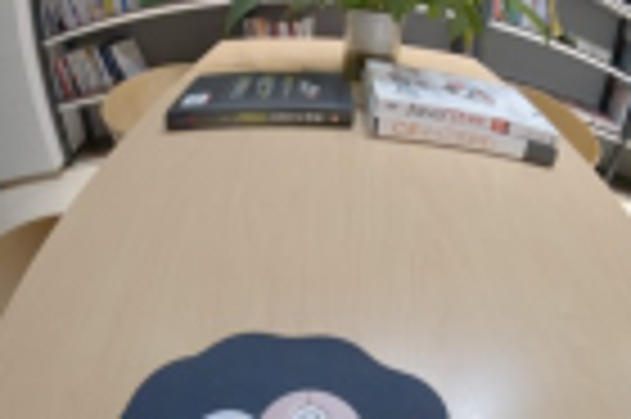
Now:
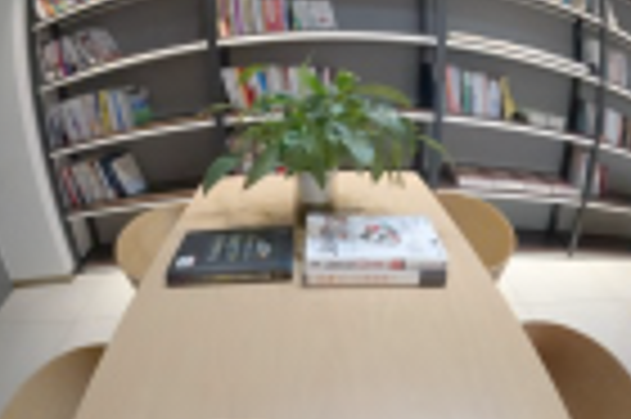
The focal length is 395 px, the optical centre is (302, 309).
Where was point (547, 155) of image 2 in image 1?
[589, 85]
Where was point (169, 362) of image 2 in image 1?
[160, 227]
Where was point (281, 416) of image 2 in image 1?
[368, 325]
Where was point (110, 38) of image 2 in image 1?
out of view
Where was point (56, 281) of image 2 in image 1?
[43, 178]
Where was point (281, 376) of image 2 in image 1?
[358, 253]
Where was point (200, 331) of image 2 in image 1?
[215, 183]
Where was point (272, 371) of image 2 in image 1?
[342, 245]
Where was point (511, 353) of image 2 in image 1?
out of view
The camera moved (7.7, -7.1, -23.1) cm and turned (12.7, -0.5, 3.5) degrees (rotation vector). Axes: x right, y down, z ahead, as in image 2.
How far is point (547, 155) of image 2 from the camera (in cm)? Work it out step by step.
Match in image 1: (589, 85)
Lens distortion: too large to triangulate
Depth ≈ 215.0 cm
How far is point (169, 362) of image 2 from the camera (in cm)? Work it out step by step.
Match in image 1: (160, 227)
Lens distortion: too large to triangulate
Depth ≈ 57.3 cm
